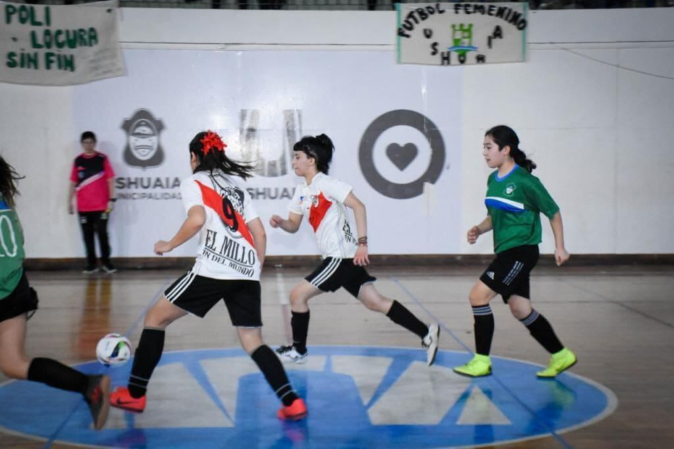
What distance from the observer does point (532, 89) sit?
13.6 metres

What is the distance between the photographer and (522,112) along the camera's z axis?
1359cm

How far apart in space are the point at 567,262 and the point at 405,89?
4.06 meters

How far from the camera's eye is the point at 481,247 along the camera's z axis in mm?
13703

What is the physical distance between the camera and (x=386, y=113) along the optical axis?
13.5 metres

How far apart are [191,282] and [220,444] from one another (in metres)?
0.99

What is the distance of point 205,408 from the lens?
536 centimetres

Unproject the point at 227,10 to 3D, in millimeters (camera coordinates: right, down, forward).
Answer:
(-1806, -3530, 13266)

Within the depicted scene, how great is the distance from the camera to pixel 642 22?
44.4 ft

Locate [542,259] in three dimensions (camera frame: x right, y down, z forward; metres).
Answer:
(3.57, 0.60, 13.96)

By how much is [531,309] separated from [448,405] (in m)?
1.19

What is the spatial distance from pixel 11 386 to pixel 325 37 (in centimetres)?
887

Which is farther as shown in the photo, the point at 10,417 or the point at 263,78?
the point at 263,78

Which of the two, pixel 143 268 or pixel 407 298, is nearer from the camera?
pixel 407 298

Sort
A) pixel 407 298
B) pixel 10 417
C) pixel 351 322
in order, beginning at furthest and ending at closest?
pixel 407 298 → pixel 351 322 → pixel 10 417

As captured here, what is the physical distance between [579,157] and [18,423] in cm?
1084

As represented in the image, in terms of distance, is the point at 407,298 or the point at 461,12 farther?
the point at 461,12

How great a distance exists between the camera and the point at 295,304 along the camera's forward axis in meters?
6.60

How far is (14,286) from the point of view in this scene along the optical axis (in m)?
4.50

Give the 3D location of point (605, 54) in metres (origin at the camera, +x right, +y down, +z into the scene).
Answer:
(4.53, -2.85, 13.55)

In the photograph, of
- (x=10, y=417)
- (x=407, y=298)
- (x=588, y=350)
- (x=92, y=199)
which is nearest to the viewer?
(x=10, y=417)

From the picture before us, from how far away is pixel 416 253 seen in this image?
13.7 metres

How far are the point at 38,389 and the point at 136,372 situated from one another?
1.23 m
